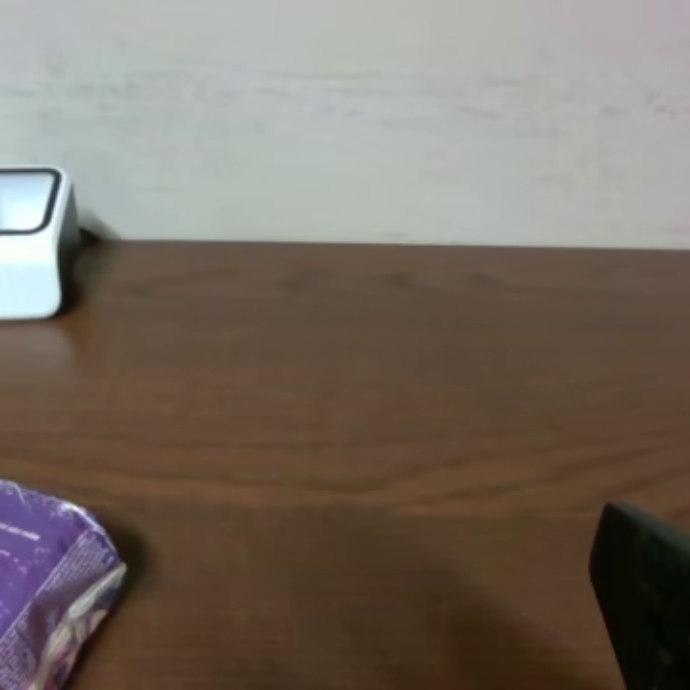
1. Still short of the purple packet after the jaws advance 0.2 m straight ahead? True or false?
False
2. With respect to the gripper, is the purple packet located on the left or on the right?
left
